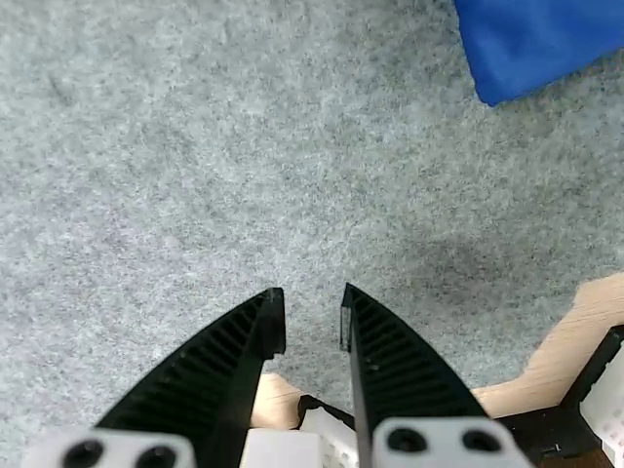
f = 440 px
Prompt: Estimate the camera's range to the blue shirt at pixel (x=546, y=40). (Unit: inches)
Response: 5.5 in

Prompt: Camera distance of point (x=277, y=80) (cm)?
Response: 17.9 cm

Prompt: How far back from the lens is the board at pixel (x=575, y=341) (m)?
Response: 0.233 m

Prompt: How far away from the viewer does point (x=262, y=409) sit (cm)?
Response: 26.1 cm

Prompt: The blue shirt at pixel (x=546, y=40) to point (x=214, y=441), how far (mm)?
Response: 148 mm

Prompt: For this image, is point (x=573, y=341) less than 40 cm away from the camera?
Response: Yes

